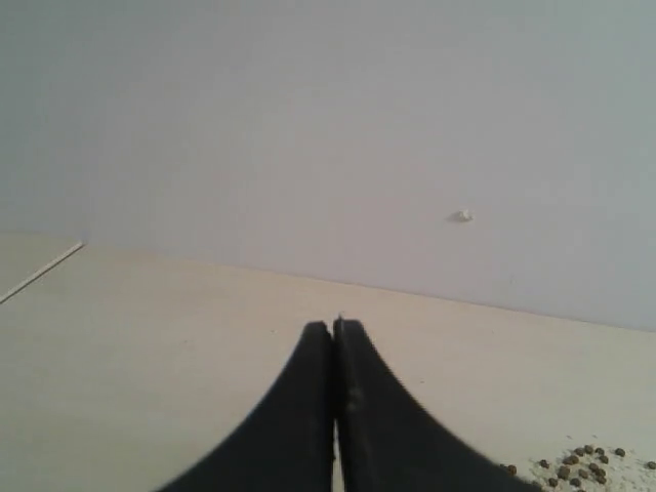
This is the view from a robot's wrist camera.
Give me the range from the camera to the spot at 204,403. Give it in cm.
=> 45.4 centimetres
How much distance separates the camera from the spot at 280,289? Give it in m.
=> 0.683 metres
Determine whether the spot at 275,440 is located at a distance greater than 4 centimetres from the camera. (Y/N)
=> Y
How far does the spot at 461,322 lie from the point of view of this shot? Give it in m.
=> 0.657 metres
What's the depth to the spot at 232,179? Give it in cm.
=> 65.5 centimetres
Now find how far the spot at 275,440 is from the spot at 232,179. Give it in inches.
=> 23.7 inches
